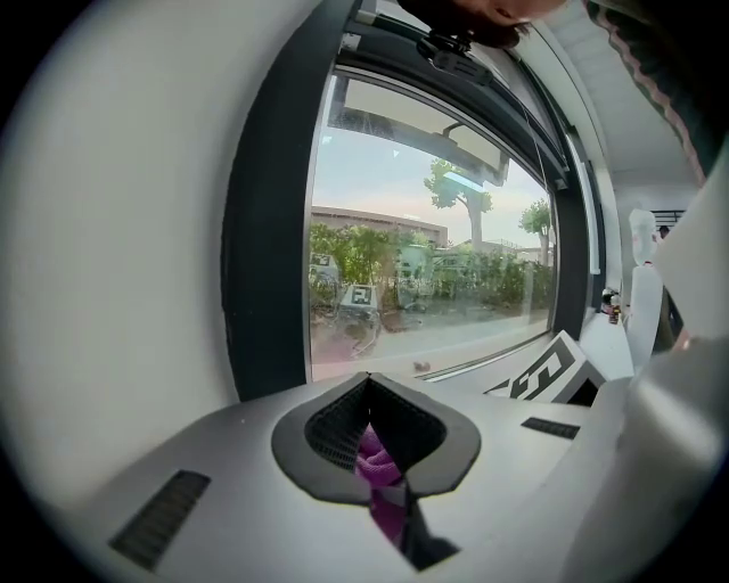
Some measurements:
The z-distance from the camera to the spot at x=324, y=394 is 79 mm.
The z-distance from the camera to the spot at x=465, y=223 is 308 mm.
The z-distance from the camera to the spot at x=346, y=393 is 84 mm.
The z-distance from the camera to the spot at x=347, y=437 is 78 mm.
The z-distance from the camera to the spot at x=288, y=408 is 66 mm.
